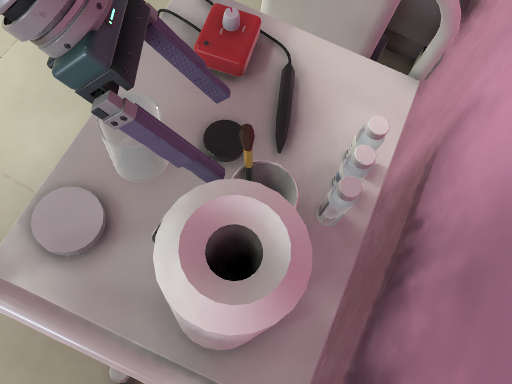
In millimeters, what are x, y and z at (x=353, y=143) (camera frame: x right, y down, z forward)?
(115, -57, 537)

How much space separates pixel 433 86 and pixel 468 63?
232 millimetres

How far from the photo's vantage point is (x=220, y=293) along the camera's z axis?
279 millimetres

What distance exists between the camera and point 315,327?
0.51 meters

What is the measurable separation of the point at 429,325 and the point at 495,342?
12.0cm

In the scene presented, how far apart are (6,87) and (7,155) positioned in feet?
0.78

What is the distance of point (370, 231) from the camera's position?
36.60 inches

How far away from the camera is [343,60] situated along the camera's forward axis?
0.64 m

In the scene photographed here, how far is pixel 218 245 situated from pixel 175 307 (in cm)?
7.6

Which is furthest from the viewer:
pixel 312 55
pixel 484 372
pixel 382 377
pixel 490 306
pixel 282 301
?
pixel 312 55

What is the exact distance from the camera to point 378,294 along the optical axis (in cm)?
65.2

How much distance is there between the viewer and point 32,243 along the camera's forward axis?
505 millimetres

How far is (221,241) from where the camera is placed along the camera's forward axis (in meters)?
0.34

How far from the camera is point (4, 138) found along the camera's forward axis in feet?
4.43

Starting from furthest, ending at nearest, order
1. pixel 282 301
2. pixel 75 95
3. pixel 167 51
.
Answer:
1. pixel 75 95
2. pixel 167 51
3. pixel 282 301

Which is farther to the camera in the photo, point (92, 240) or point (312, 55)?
point (312, 55)

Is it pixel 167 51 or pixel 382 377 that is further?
pixel 382 377

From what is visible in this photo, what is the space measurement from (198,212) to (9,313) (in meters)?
0.17

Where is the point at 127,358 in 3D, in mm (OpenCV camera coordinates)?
(-92, 119, 325)

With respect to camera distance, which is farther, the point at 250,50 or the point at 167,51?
the point at 250,50

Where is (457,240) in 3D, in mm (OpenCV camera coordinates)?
(210, 51, 475)

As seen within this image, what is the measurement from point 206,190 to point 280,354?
0.26m

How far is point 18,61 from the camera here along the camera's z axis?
1451mm
